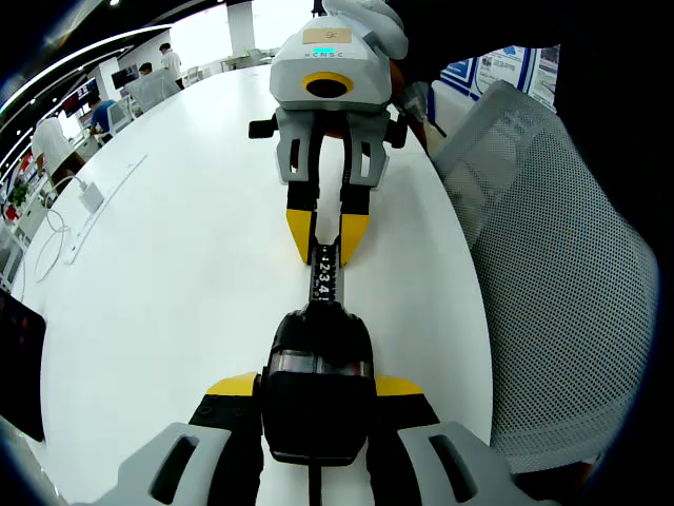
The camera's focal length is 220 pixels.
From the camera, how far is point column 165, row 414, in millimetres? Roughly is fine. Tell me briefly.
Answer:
Around 119mm.
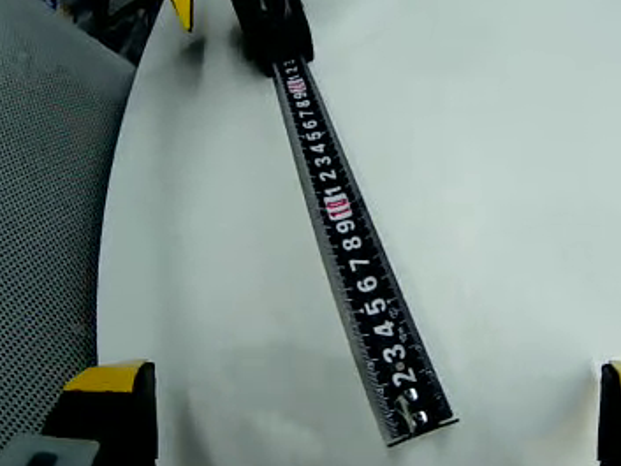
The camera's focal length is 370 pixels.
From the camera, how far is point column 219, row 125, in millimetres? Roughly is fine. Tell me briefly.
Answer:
Around 241mm.
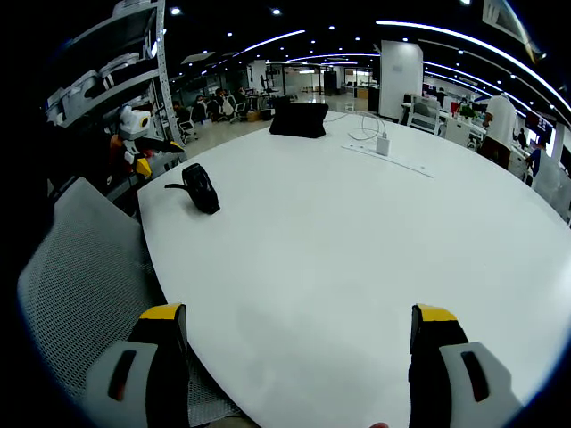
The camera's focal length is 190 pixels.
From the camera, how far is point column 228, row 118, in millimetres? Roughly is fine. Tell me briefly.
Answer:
Around 4203mm.
